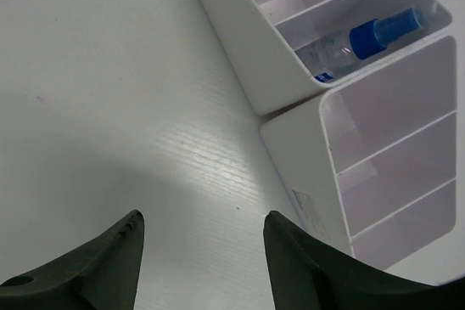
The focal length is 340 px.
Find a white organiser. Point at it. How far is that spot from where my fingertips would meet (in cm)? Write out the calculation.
Where the fingertips would meet: pixel (203, 218), depth ≈ 14.9 cm
White organiser: pixel (391, 185), depth ≈ 28.7 cm
Ahead = object depth - fingertip depth = 28.7 - 14.9 = 13.8 cm
Right of the fingertips ≈ 16.1 cm
Down from the fingertips ≈ -0.6 cm
Total distance = sqrt(ahead^2 + right^2 + down^2) = sqrt(13.8^2 + 16.1^2 + (-0.6)^2) = 21.2 cm
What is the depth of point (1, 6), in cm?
28.3
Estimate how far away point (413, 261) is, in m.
0.332
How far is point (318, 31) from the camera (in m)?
0.237
